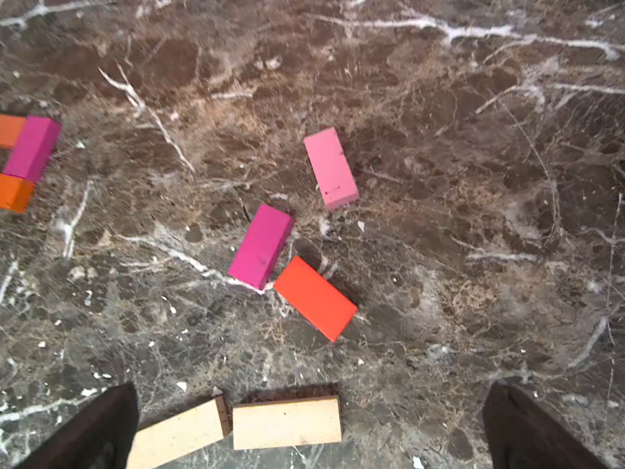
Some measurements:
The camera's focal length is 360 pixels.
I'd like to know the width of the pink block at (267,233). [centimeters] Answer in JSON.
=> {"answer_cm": 3.1}
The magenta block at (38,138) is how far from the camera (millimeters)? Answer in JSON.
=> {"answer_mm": 352}
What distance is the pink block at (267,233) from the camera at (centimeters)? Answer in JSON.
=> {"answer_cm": 28.8}
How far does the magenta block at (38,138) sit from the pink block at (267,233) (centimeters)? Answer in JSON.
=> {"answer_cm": 25.6}
